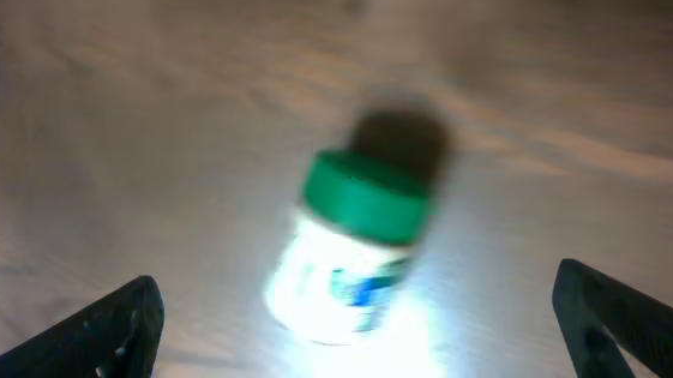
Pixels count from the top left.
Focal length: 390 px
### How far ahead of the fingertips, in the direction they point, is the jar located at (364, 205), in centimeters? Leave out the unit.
8.5

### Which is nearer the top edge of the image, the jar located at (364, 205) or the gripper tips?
the jar located at (364, 205)

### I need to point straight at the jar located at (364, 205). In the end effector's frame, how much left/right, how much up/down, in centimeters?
right: 0.7, down: 2.4

